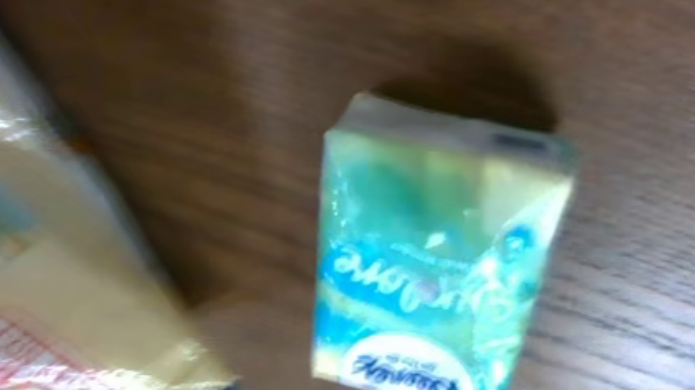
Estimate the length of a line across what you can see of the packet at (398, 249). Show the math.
Actual size: about 5.1 cm
Opposite edges: (319, 232), (541, 281)
Size in pixels = sqrt((541 - 319)^2 + (281 - 232)^2) = 227 px
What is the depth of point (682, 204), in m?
0.134
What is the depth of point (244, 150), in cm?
14.6
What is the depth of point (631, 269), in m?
0.145
